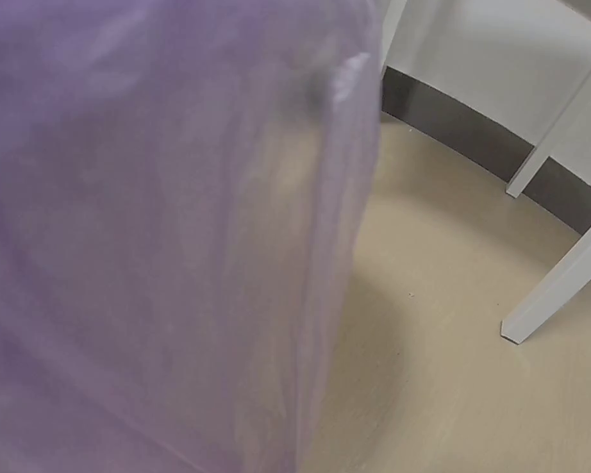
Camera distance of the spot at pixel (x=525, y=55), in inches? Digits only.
19
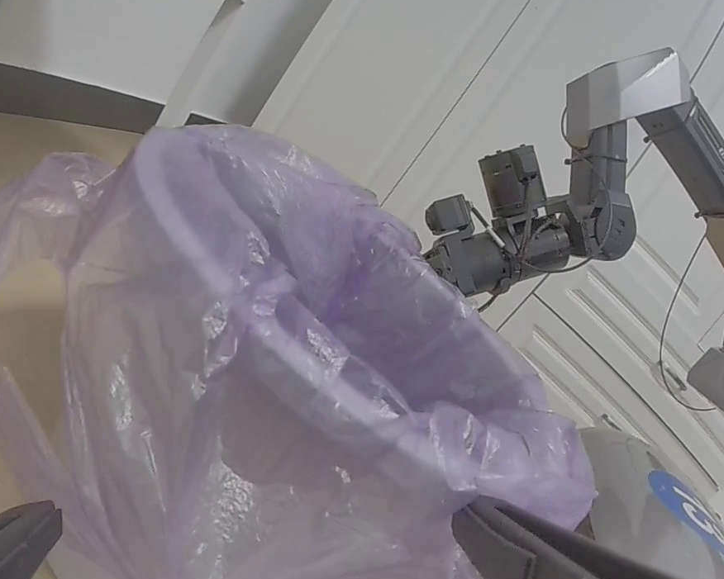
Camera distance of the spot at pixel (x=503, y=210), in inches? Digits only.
17
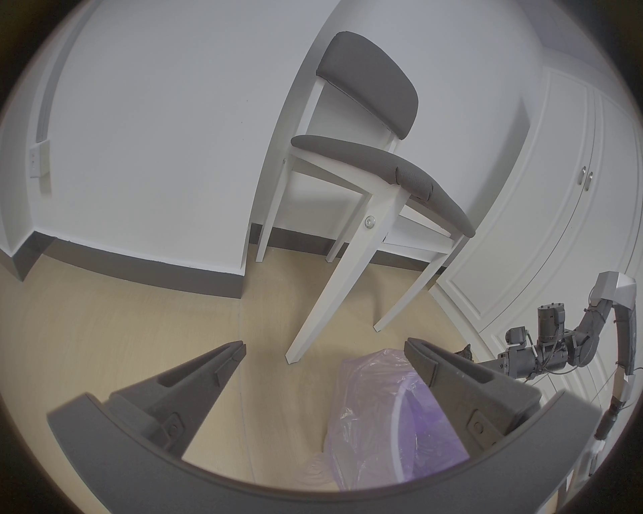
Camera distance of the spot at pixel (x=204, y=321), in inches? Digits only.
14
